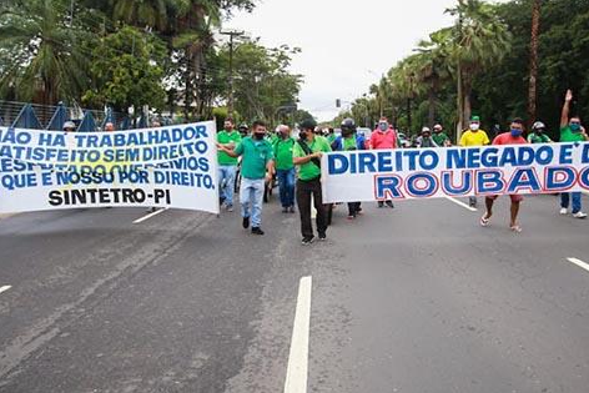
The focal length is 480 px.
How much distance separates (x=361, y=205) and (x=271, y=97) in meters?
61.2

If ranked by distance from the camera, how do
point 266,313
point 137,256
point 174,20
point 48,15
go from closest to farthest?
point 266,313
point 137,256
point 48,15
point 174,20

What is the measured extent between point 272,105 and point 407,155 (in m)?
65.8

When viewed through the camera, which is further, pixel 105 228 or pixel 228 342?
pixel 105 228

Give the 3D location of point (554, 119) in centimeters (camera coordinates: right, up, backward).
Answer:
(2124, 632, -3659)

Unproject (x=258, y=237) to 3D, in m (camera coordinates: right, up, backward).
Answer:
(-0.54, -0.65, -7.96)

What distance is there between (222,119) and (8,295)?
1776 inches

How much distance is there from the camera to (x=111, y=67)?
23.7m

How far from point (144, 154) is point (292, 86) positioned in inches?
2665

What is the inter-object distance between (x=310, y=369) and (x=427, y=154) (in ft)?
17.8

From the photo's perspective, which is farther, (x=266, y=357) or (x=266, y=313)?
(x=266, y=313)

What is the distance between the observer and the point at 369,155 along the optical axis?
813cm

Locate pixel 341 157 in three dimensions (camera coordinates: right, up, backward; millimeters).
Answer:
(828, 679, -8143)

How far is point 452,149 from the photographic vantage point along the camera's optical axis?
8.04 meters

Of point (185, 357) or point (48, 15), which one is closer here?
point (185, 357)

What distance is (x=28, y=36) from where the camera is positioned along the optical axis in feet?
84.5

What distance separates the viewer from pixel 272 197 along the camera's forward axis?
41.5 ft

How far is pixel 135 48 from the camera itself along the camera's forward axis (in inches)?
965

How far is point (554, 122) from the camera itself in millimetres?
36958

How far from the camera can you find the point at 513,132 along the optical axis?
811cm

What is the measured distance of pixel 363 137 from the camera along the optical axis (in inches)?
619

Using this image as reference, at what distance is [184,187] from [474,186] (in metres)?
5.07

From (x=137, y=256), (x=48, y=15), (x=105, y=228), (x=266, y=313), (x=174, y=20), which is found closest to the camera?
(x=266, y=313)
